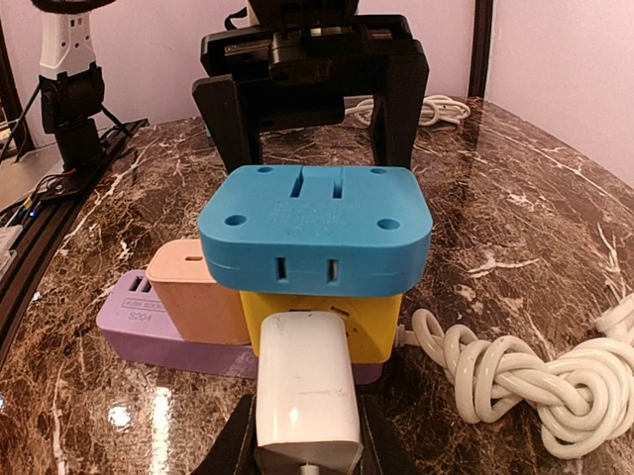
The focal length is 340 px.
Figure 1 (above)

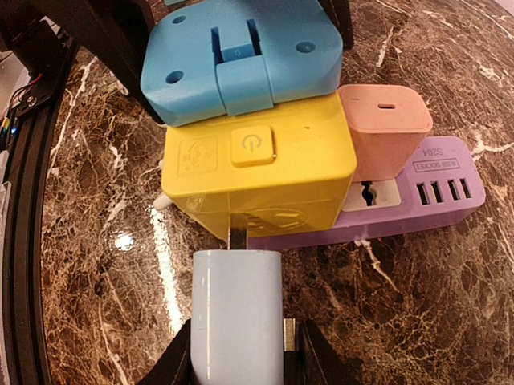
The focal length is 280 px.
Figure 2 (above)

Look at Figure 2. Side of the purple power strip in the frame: right.
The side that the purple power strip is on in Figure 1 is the left.
